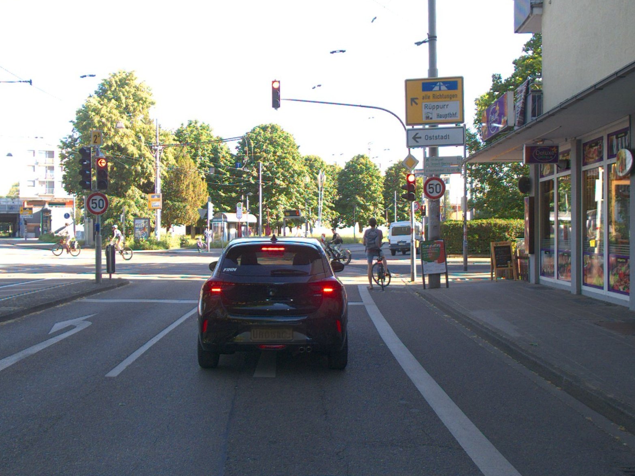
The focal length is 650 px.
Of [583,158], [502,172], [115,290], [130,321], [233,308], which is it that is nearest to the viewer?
[233,308]

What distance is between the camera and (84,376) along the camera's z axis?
22.3ft

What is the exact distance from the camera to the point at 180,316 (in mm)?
11794

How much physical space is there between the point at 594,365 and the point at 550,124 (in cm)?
621

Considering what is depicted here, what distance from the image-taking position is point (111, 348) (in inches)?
336

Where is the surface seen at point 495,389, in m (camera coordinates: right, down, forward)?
(1.79, 1.46, 6.65)

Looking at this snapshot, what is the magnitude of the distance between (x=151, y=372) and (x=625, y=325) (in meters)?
6.65

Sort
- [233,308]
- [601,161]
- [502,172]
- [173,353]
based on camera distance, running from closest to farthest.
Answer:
[233,308] < [173,353] < [601,161] < [502,172]

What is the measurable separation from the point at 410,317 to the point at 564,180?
25.1 feet

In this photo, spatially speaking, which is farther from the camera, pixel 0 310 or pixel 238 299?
pixel 0 310

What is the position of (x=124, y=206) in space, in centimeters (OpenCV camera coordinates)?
(-1741, -273, 5842)

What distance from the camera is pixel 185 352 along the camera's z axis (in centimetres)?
823

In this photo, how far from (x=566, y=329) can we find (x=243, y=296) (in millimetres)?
4927

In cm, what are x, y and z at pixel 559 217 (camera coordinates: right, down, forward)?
(562, -46, 1540)

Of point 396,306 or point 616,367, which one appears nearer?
point 616,367

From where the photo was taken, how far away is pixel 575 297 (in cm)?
1329

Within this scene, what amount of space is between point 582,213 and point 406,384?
868cm

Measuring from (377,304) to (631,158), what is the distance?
5.58m

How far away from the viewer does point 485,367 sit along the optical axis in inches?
297

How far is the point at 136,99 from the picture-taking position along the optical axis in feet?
200

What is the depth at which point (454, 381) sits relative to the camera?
274 inches

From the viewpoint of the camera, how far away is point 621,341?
8.19 metres

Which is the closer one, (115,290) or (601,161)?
(601,161)
